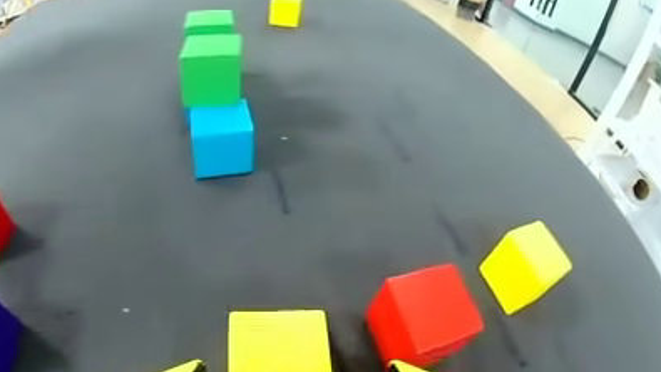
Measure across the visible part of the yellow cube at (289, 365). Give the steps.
Real span: about 3.1 cm
Edge pixels: (228, 365), (332, 365)
Span in pixels = 332 - 228 = 104 px
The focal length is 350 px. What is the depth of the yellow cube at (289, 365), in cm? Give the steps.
Depth = focal length * real span / span in pixels = 350 * 3.1 / 104 = 10.4 cm
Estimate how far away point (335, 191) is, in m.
0.186
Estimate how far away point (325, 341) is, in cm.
10.6
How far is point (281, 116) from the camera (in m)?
0.221
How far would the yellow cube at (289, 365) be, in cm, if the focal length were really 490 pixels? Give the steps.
Depth = focal length * real span / span in pixels = 490 * 3.1 / 104 = 14.6 cm
